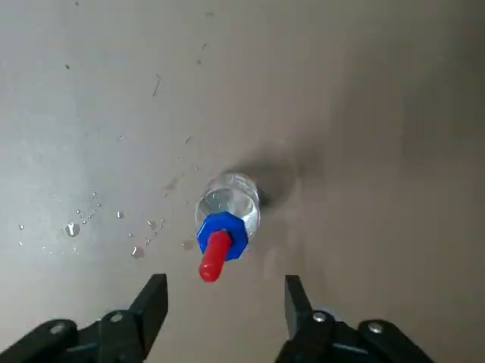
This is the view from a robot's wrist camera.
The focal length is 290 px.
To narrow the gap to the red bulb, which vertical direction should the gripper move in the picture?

up

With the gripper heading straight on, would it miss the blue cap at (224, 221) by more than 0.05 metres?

no

